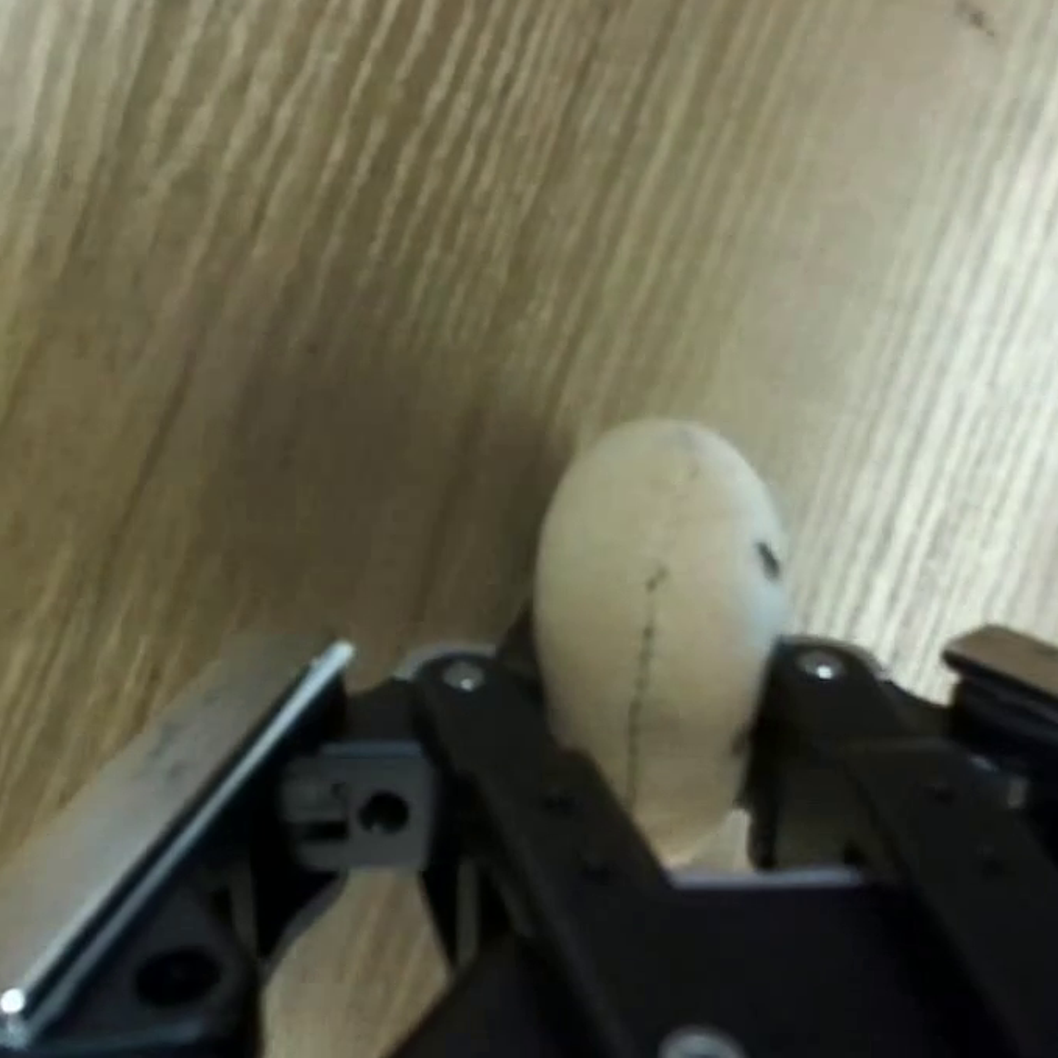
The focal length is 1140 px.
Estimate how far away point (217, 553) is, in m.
0.167
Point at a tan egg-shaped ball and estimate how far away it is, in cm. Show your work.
Position in the image: (663, 560)
Edge pixels: (532, 629), (772, 655)
Size in the image = sqrt((772 - 532)^2 + (655 - 629)^2) = 241 px
Real size ≈ 2.8 cm
Distance from the camera = focal length * real size / size in the image = 1140 * 2.8 / 241 = 13.2 cm
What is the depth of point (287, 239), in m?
0.160
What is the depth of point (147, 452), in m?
0.162
